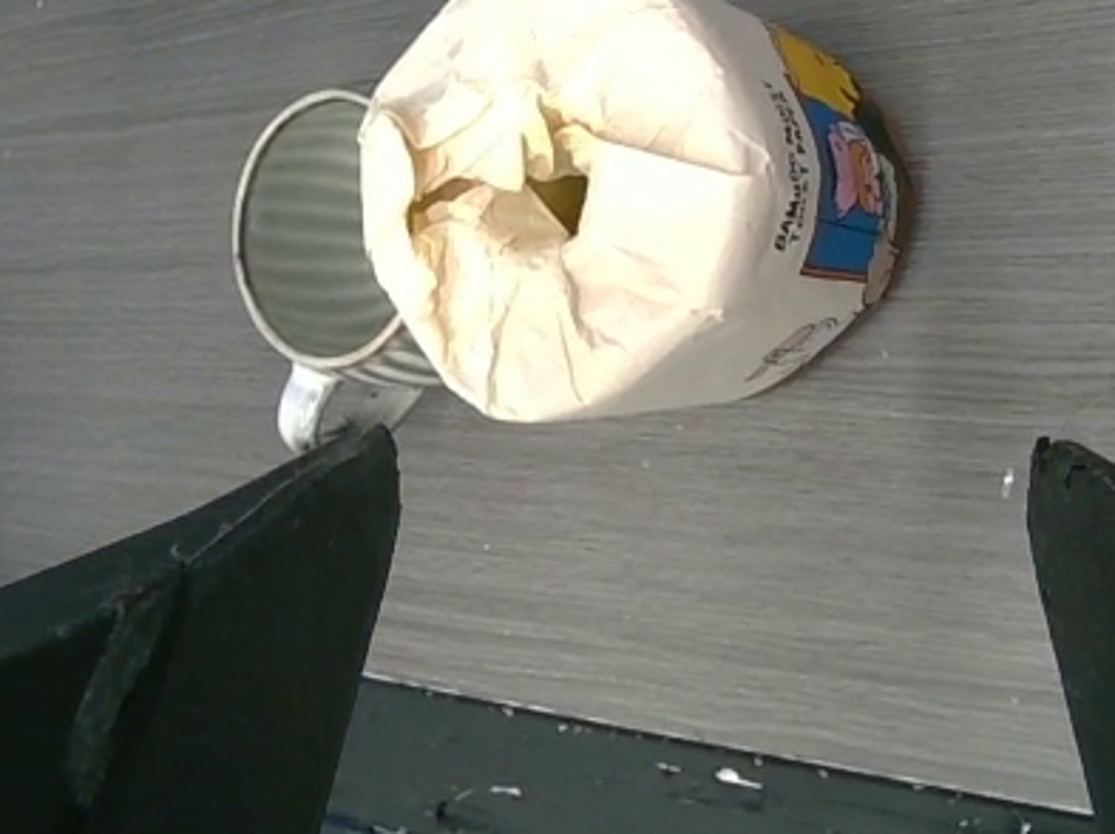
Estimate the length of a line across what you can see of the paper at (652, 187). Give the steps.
Real span ≈ 14.4 cm
Endpoints: (364, 187), (897, 187)
Apparent span = 897 - 364 = 533 px
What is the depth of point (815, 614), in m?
0.355
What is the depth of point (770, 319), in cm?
27.4
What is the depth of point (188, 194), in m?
0.472
